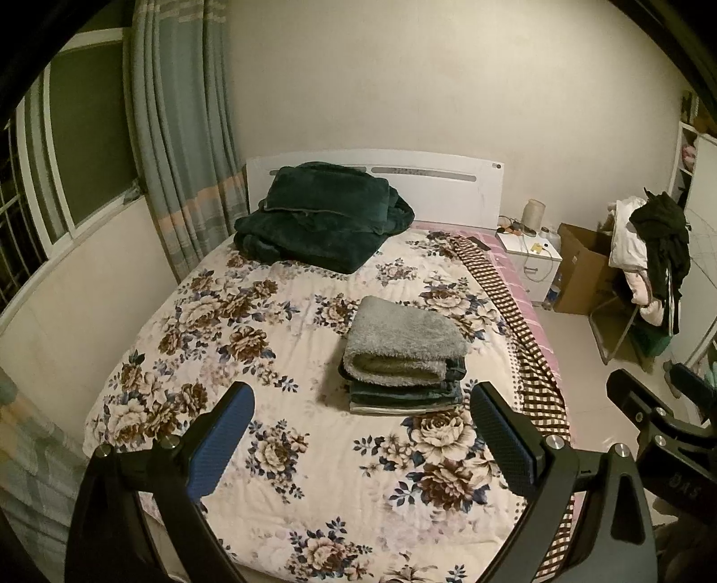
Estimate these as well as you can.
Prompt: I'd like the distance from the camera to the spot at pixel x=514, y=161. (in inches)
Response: That's 56.0 in.

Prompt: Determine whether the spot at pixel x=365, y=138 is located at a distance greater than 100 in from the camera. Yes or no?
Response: no

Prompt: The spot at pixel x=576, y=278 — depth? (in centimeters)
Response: 147.5 cm, roughly.

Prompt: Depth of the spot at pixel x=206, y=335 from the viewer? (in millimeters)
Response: Looks like 930 mm.

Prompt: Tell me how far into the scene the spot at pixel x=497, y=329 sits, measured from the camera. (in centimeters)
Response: The camera is 94.9 cm from the spot at pixel x=497, y=329.

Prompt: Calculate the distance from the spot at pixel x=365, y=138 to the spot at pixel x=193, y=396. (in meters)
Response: I'd say 1.644 m.

